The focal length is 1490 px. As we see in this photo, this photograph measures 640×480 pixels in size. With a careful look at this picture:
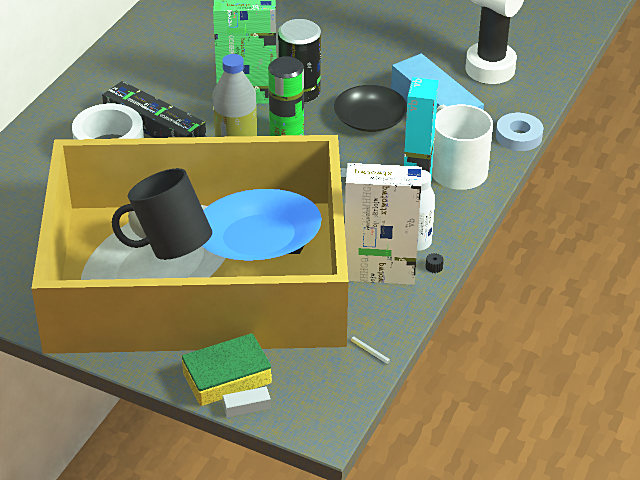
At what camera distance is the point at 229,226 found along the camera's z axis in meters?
2.037

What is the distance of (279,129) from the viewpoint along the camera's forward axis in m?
2.267

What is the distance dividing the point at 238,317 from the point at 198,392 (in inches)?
4.53

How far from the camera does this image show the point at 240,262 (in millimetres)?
2092

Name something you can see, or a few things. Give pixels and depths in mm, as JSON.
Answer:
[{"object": "can", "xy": [286, 97], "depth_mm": 2224}, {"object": "box", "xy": [246, 39], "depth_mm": 2284}]

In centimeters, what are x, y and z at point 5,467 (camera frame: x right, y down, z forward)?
(-56.0, 40.5, 266.2)

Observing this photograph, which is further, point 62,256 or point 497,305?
point 497,305

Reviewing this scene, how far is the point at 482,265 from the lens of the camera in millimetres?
3313

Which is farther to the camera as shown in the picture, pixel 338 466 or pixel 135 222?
pixel 135 222

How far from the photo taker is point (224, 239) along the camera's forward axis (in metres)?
2.012

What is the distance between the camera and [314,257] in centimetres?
210.1

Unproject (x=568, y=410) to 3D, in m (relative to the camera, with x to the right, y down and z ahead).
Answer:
(0.499, 0.342, 3.001)

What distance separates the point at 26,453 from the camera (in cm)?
271.9

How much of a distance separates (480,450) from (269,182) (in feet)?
3.256

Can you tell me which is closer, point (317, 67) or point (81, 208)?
point (81, 208)

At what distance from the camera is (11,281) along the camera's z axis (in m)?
2.066

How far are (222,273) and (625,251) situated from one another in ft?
4.972

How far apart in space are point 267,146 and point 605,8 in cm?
77.8
